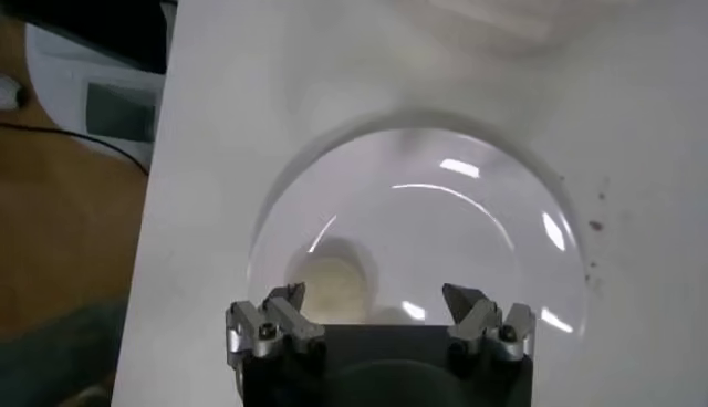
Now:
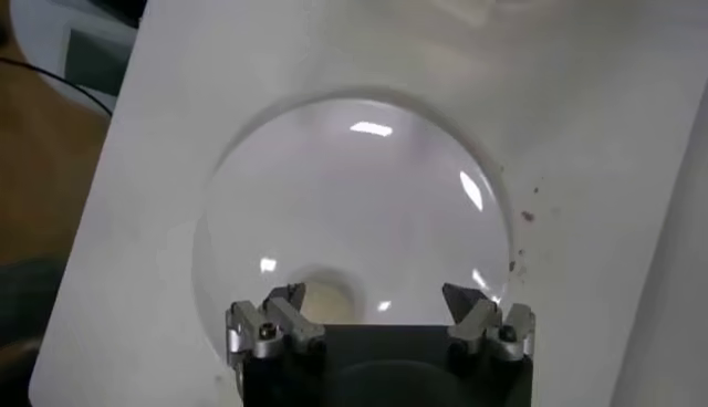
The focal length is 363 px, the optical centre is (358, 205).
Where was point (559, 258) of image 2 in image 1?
[636, 266]
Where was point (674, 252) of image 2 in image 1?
out of view
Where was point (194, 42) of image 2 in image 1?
[222, 90]
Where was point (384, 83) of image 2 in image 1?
[424, 105]
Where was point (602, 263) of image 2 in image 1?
[686, 266]
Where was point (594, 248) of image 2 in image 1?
[675, 251]
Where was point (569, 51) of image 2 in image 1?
[619, 42]
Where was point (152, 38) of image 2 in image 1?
[180, 92]
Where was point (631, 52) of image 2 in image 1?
[690, 32]
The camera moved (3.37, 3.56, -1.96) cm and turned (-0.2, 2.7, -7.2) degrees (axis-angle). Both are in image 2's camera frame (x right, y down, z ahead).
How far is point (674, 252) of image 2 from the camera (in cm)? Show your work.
In image 1: out of view, so can't triangulate
Estimated depth: about 39.8 cm
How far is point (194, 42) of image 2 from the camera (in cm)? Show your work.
In image 1: (222, 90)
Lens distortion: small
Corrected for the turn = (222, 90) rotated by (0.2, -2.7, 7.2) degrees = (218, 69)
Parallax in y = 69 - 42 = 27 px
Pixels from centre = 69 - 205 = -136 px
Depth = (focal length * move down - pixels from centre * move ahead) / parallax = (363 * 3.56 - (-136) * (-1.96)) / 27 = (1292.28 - 266.56) / 27 = 1025.72 / 27 = 38.0 cm
